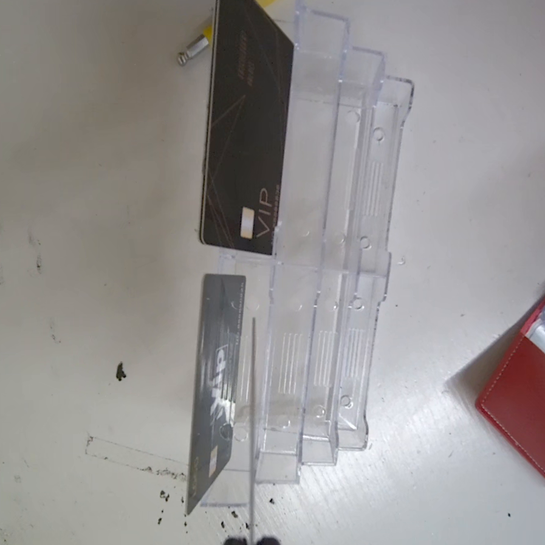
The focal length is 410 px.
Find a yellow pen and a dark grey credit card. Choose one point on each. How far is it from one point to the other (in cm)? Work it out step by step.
Yellow pen: at (191, 51), depth ≈ 23.7 cm
Dark grey credit card: at (223, 289), depth ≈ 16.0 cm
Gap across the image ≈ 13.9 cm
Depth gap = 23.7 − 16.0 = 7.7 cm
Total distance = √(gap across the image² + depth gap²) = √(13.9² + 7.7²) = 15.9 cm
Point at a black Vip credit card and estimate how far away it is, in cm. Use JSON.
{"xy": [251, 46], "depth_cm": 15.3}
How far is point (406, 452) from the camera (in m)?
0.282
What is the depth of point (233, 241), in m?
0.161
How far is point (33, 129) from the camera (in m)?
0.241
